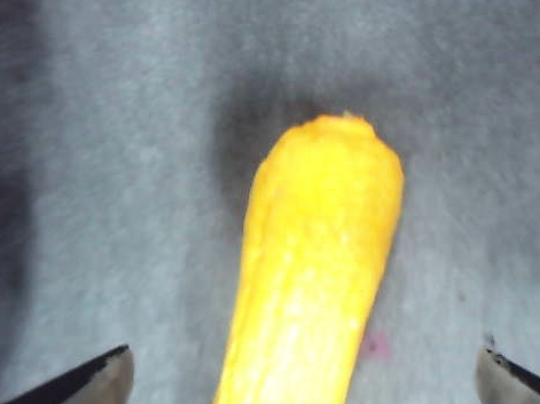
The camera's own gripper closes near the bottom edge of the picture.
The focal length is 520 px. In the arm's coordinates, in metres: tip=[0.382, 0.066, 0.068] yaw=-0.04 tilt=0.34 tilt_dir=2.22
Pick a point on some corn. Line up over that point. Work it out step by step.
Corn: at (317, 274)
Going straight down, the gripper lands at: (330, 364)
Offset right in the image ~ -0.004 m
Offset up in the image ~ 0.025 m
Image right, in the arm's axes = (cos(yaw), sin(yaw)) = (cos(-0.04), sin(-0.04)) = (0.999, -0.040)
Image up, in the arm's axes = (-sin(yaw), cos(yaw)) = (0.040, 0.999)
Move = offset right * image right + offset up * image up = -0.004 * (0.999, -0.040) + 0.025 * (0.040, 0.999) = (-0.003, 0.025) m
New position = tip + move = (0.382, 0.066) + (-0.003, 0.025) = (0.379, 0.091) m
Length of the move = sqrt((-0.003)**2 + 0.025**2) = 0.025 m
Lined up to begin with (within 0.02 m)? 0.025 >= 0.02, so no
